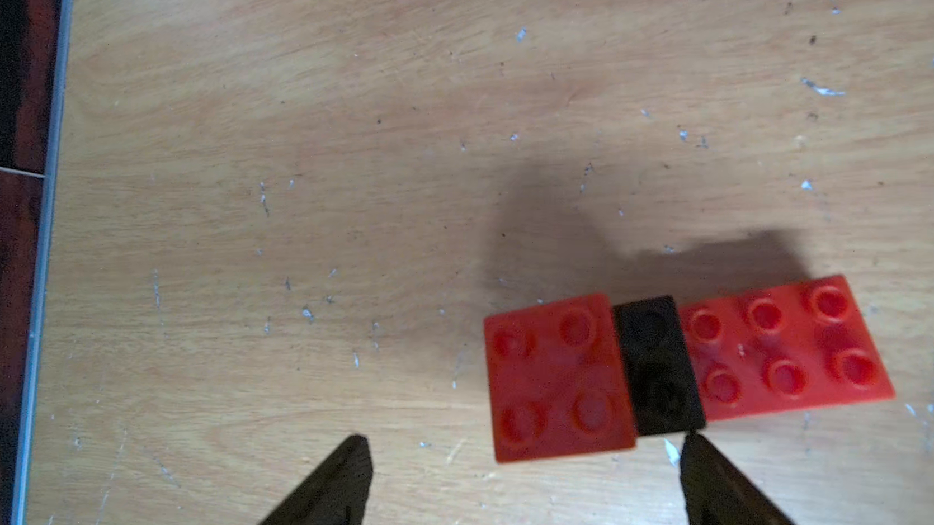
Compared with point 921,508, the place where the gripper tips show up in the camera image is higher.
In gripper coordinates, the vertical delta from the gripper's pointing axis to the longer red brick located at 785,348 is 1.4 cm up.
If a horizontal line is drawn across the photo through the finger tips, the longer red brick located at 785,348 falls above it.
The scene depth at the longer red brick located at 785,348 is 10.7 cm.
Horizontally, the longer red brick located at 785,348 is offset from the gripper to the right.
